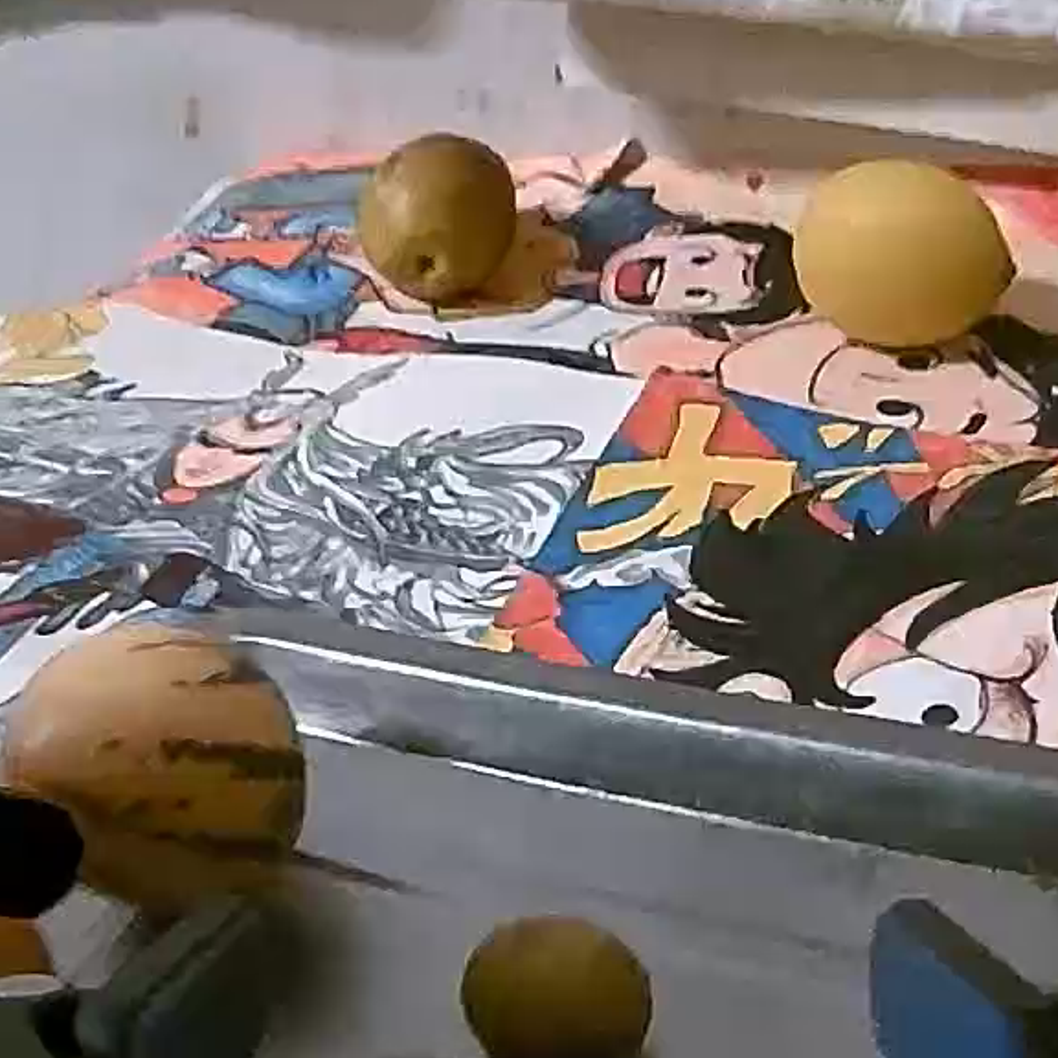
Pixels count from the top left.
1. Is the large yellow-green fruit located at 904,261 neither left of the centre nor in the exact middle of the photo?
(A) no
(B) yes
(B) yes
2. If the hand sits mid-frame, which side of it, left or right, has more room to spare because of the large yellow-green fruit located at 904,261?
(A) left
(B) right
(A) left
